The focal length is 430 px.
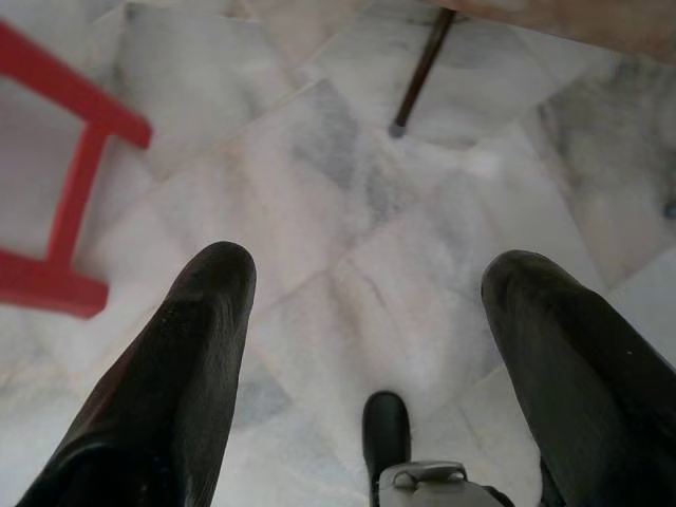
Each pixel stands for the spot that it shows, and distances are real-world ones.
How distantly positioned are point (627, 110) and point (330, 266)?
643mm

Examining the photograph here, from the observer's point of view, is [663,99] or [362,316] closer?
[362,316]

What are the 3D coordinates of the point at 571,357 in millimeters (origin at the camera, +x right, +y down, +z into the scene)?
(37, 16, 67)

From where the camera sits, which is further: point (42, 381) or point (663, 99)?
point (663, 99)

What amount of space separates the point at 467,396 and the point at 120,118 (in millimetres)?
662

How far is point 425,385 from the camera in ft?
2.075

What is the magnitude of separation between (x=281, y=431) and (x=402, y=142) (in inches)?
19.24

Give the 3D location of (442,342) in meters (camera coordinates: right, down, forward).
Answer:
(0.157, 0.131, 0.642)

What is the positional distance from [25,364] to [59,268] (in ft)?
0.661

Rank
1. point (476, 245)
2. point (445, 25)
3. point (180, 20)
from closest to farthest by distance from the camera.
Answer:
1. point (445, 25)
2. point (476, 245)
3. point (180, 20)

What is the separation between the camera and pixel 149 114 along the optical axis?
0.706 meters

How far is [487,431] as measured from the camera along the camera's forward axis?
0.620 m

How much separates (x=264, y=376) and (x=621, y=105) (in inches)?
31.92

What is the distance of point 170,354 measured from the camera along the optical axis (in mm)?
61

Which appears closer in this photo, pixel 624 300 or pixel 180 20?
pixel 624 300

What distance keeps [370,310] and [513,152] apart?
1.178 ft

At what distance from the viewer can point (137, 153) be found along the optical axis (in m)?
0.690

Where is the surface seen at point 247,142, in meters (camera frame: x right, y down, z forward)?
(-0.148, -0.186, 0.687)

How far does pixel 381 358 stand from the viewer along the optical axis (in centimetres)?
63.9

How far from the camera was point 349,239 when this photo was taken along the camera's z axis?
0.665 metres

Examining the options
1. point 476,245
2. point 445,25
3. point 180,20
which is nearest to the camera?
point 445,25

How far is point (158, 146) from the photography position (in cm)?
69.1

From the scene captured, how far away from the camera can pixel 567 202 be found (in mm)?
691
